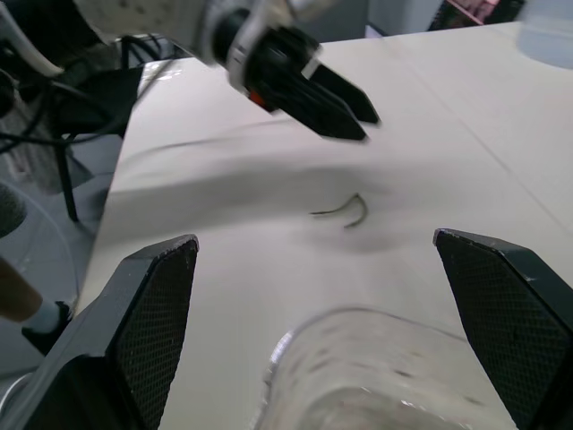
Q1. What's the length of the vector from the spot at pixel (393, 209) to the spot at pixel (260, 232)?
[A] 19.2cm
[B] 12.3cm
A1. B

Q2. Does the spot at pixel (393, 209) appear closer to the camera than the spot at pixel (361, 396) in this picture?
[A] Yes
[B] No
A2. B

Q3. does the camera sit more than 17cm from the spot at pixel (176, 200)
[A] Yes
[B] No
A3. A

Q4. which is deeper the spot at pixel (387, 400) or the spot at pixel (260, 232)
[A] the spot at pixel (387, 400)
[B] the spot at pixel (260, 232)
A4. B

Q5. Depth estimate for the spot at pixel (511, 158), please.
[A] 18.9cm
[B] 36.4cm
[C] 135.2cm
[D] 70.1cm
A5. B

Q6. From this vantage point, how far off is the spot at pixel (289, 236)?
[A] 54.5cm
[B] 30.6cm
A6. B

Q7. need distance the spot at pixel (176, 200) to the spot at pixel (387, 400)
[A] 50.3cm
[B] 25.6cm
[C] 99.2cm
A7. B

